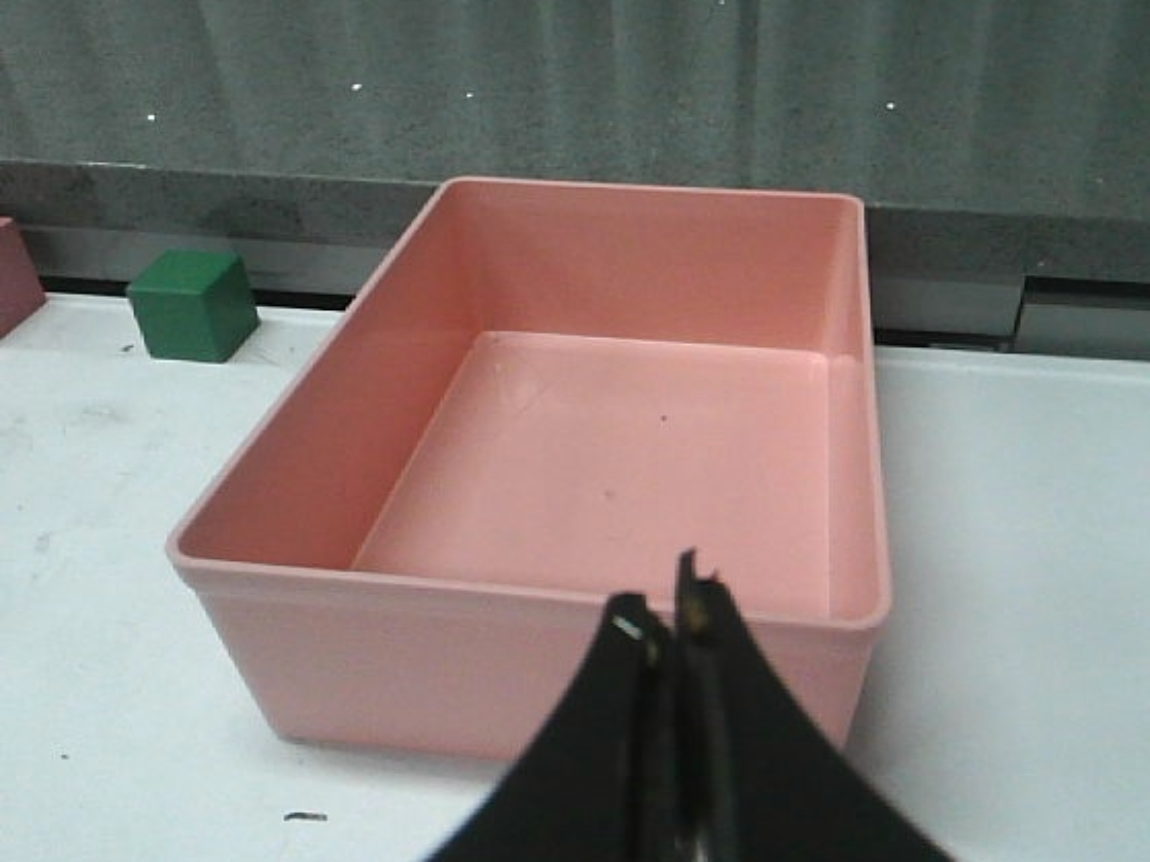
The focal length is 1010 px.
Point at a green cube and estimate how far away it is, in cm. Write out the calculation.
Location: (194, 309)
Edge pixels: (176, 249), (210, 361)
Apparent size = sqrt((210 - 176)^2 + (361 - 249)^2) = 117 px
Physical size ≈ 7.4 cm
Distance from the camera = focal length * physical size / apparent size = 1010 * 7.4 / 117 = 63.9 cm
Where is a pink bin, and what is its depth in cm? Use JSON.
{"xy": [587, 381], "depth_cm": 58.2}
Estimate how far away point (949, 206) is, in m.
0.57
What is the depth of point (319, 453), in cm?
43.1
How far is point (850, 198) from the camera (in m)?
0.55
